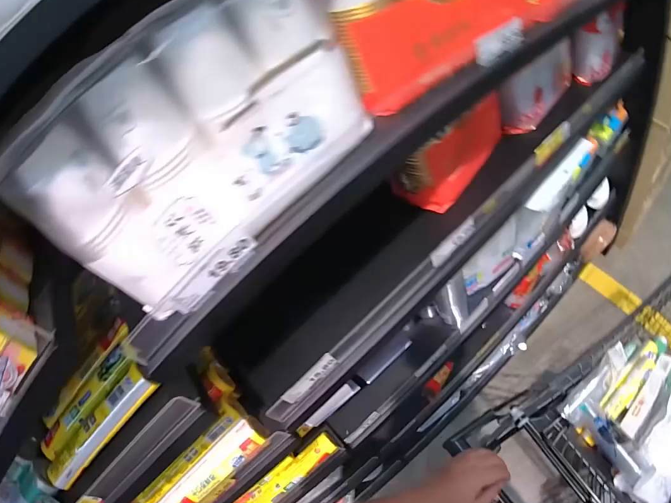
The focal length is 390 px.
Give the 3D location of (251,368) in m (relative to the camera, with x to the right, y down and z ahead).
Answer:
(-0.141, 0.189, 0.610)

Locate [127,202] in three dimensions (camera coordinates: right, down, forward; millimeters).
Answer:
(-159, -41, 265)

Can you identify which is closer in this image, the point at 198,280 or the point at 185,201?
the point at 185,201

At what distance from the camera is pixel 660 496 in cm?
47.9

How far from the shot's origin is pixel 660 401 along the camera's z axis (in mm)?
670

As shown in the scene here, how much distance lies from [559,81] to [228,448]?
0.923 m

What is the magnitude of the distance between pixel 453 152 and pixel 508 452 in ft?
3.550

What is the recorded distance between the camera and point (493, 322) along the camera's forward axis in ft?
3.319

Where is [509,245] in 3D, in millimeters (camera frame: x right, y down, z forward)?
(366, -19, 767)

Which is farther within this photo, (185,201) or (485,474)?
(485,474)

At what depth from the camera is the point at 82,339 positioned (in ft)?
1.551

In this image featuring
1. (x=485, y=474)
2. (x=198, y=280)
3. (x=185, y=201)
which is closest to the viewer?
(x=185, y=201)

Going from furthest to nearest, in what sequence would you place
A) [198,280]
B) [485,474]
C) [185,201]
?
1. [485,474]
2. [198,280]
3. [185,201]

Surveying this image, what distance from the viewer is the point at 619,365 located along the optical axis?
2.376ft

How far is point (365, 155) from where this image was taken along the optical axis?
1.199 feet

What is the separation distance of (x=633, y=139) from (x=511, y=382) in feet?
3.219

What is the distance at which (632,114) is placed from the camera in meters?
0.835

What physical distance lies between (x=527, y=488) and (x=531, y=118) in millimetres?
1245

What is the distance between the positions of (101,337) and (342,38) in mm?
475

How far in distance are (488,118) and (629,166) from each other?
81.6cm

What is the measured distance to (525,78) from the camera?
1.983 feet

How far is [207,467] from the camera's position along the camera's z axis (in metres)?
0.515
